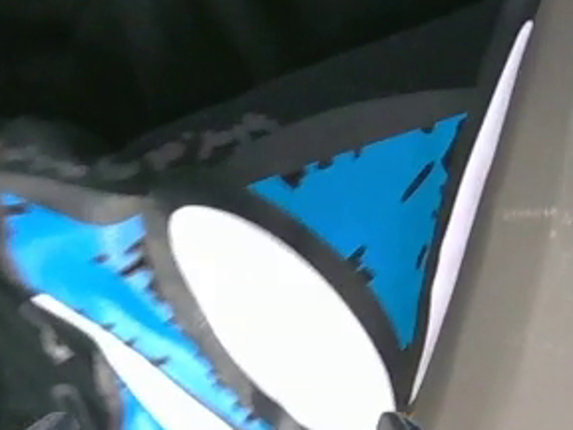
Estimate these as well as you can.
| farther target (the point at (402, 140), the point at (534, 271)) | the point at (534, 271) |
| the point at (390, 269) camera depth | 178 mm |
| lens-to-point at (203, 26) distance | 193 mm |
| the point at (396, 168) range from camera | 167 mm |
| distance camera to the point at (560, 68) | 174 mm |
